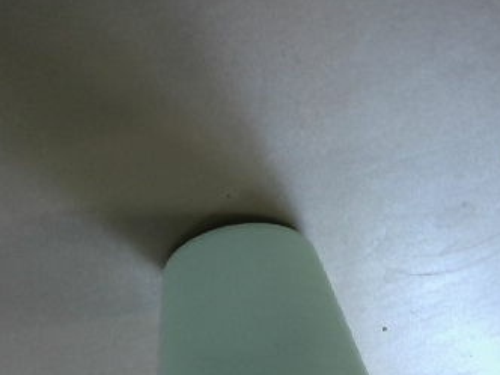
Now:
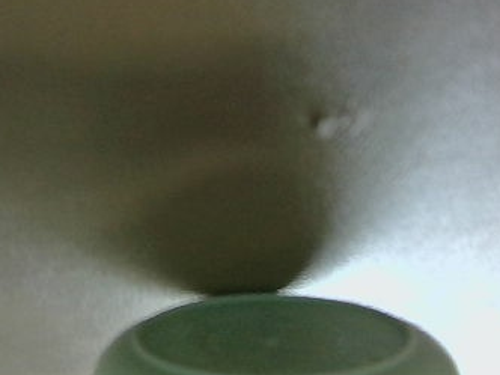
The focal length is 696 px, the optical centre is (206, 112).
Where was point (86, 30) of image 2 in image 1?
[141, 178]
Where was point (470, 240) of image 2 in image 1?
[337, 239]
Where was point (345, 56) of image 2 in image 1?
[226, 172]
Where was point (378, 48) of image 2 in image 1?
[236, 168]
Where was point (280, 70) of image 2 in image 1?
[207, 180]
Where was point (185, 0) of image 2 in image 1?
[168, 165]
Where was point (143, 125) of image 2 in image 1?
[168, 206]
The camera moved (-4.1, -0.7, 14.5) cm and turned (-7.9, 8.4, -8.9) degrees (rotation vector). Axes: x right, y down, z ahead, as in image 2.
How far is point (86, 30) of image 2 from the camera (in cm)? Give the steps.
In image 1: (141, 178)
Lens distortion: small
Without the rotation = (141, 178) rotated by (7.9, -8.4, 8.9) degrees = (34, 63)
Disparity in x = 34 − 86 = -52 px
Pixels from centre = 34 − 206 = -172 px
Depth = (focal length × move right − pixels from centre × move ahead) / disparity = (696 × (-4.1) − (-172) × 14.5) / (-52) = (-2853.6 − (-2494)) / (-52) = -359.6 / (-52) = 6.9 cm
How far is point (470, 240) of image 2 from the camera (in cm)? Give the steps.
In image 1: (337, 239)
Lens distortion: small
Without the rotation = (337, 239) rotated by (7.9, -8.4, 8.9) degrees = (219, 151)
Disparity in x = 219 − 470 = -251 px
Pixels from centre = 219 − 206 = 13 px
Depth = (focal length × move right − pixels from centre × move ahead) / disparity = (696 × (-4.1) − 13 × 14.5) / (-251) = (-2853.6 − 188.5) / (-251) = -3042.1 / (-251) = 12.1 cm
